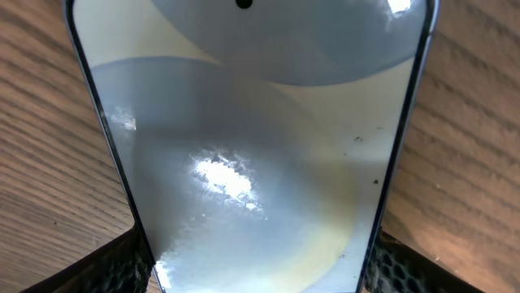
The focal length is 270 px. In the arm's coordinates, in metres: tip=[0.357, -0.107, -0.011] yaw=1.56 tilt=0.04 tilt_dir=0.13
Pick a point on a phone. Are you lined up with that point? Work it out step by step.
Phone: at (253, 90)
Spot straight below the gripper: (258, 240)
Gap right in the image: about -0.002 m
Gap up in the image: about 0.056 m
Image right, in the arm's axes = (cos(yaw), sin(yaw)) = (cos(1.56), sin(1.56)) = (0.011, 1.000)
Image up, in the arm's axes = (-sin(yaw), cos(yaw)) = (-1.000, 0.011)
Move = gap right * image right + gap up * image up = -0.002 * (0.011, 1.000) + 0.056 * (-1.000, 0.011) = (-0.056, -0.001) m
Target = tip + move = (0.357, -0.107) + (-0.056, -0.001) = (0.301, -0.108) m
Length of the move = sqrt((-0.056)^2 + (-0.001)^2) = 0.056 m
Lined up (within 0.02 m)? 0.056 >= 0.02, so no
